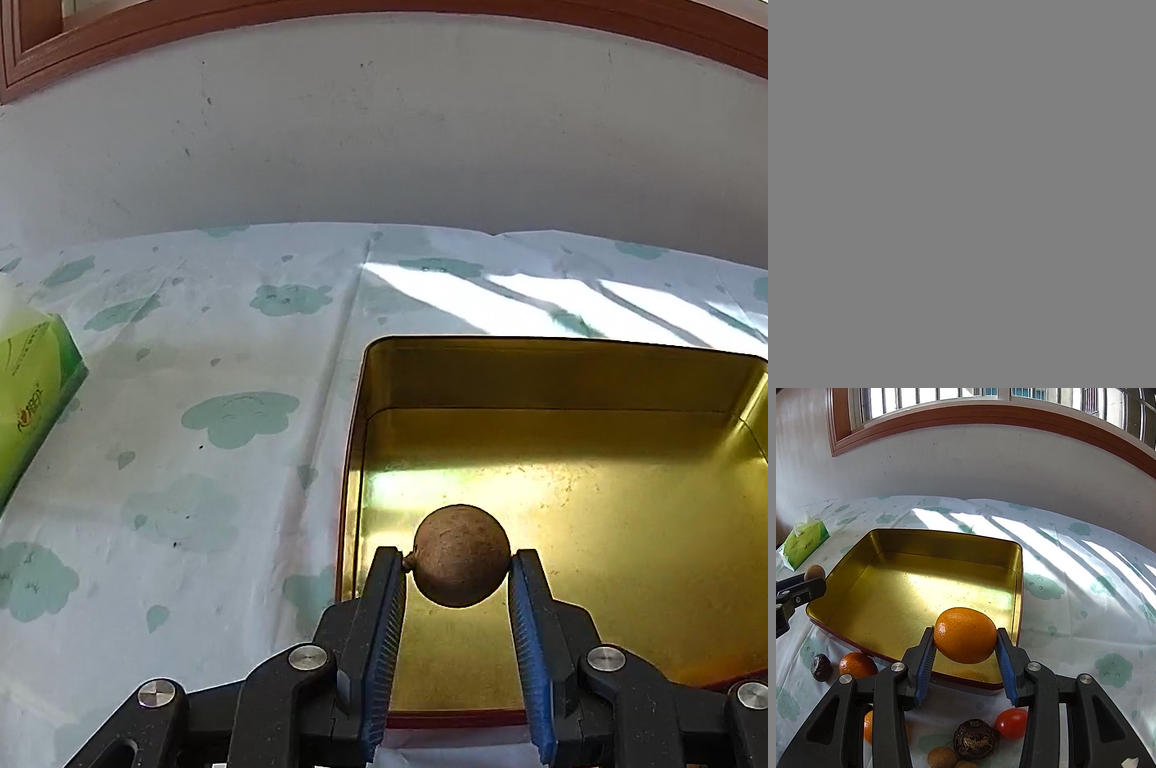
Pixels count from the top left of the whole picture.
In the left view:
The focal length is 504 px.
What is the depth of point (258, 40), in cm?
40.9
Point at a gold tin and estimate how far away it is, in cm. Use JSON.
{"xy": [763, 418], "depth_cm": 26.7}
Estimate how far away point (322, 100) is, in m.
0.468
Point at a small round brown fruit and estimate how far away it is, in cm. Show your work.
Pixel: (460, 554)
Edge pixels: (435, 604), (483, 509)
Size in pixels = √((483 - 435)² + (604 - 509)²) = 106 px
Actual size ≈ 2.5 cm
Depth = focal length · actual size / size in pixels = 504 · 2.5 / 106 = 11.9 cm
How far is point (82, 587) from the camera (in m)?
0.181
